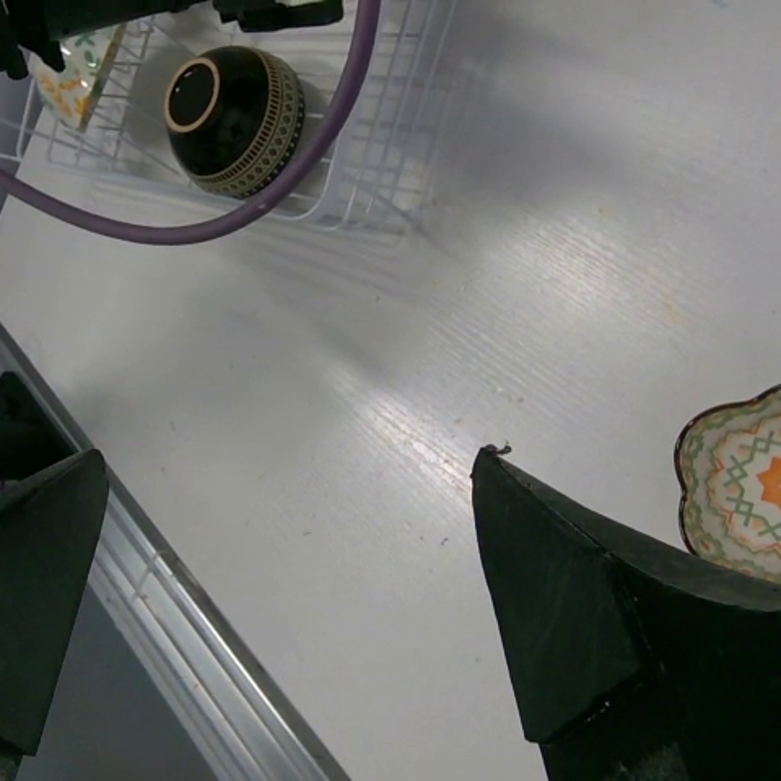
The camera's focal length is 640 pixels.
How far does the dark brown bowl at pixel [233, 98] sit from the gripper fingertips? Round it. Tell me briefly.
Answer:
36 cm from the fingertips.
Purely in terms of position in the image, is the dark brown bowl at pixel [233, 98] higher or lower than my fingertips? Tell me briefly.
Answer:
The dark brown bowl at pixel [233, 98] is higher in the image.
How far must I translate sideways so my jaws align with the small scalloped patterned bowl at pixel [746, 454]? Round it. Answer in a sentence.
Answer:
That's 22 cm right.
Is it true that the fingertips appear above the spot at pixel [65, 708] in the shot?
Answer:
Yes.
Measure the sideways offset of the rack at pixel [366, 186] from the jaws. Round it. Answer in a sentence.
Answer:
That's 4 cm right.
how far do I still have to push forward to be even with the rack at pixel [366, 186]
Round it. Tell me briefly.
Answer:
Roughly 33 cm ahead of the tips.
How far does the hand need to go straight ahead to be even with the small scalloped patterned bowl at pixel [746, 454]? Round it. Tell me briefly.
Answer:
About 10 cm, forward only.
